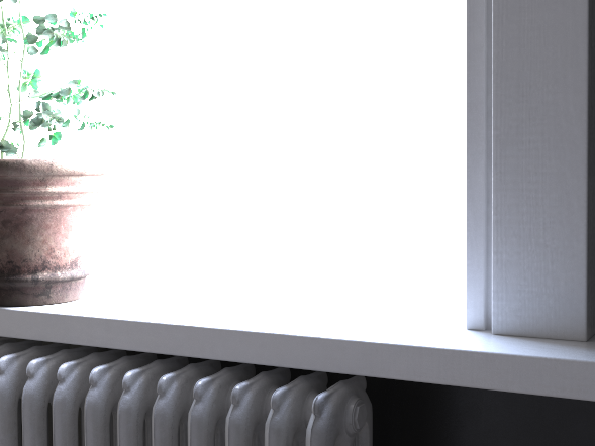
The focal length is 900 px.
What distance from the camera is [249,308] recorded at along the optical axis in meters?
2.06

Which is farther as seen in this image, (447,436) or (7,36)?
(7,36)

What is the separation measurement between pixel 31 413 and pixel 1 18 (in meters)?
0.94

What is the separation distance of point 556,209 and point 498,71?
281 mm

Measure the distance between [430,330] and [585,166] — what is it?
17.1 inches

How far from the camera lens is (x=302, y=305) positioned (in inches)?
82.3

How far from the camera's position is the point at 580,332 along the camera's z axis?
5.32 feet

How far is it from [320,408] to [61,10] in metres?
1.71

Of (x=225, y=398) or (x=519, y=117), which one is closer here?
(x=519, y=117)

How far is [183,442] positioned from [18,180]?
0.70 meters

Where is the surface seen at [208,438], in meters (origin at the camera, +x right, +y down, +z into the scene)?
(-0.17, 0.42, 1.76)

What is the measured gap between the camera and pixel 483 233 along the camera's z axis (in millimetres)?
1729

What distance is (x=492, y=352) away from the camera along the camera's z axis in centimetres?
154

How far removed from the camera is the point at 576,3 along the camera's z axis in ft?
5.21

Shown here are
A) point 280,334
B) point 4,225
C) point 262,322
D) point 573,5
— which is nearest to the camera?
point 573,5

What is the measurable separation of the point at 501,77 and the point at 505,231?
0.29m

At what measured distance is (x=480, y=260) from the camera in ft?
5.69

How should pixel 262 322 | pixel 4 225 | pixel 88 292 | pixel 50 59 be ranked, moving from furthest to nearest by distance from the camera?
pixel 50 59
pixel 88 292
pixel 4 225
pixel 262 322

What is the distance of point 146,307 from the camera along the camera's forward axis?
2092 millimetres

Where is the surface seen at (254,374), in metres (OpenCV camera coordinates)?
(-0.09, 0.33, 1.93)

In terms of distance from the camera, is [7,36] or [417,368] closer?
[417,368]

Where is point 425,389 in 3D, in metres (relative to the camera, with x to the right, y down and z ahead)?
(0.28, 0.36, 1.93)

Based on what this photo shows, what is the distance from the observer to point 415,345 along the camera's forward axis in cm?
161
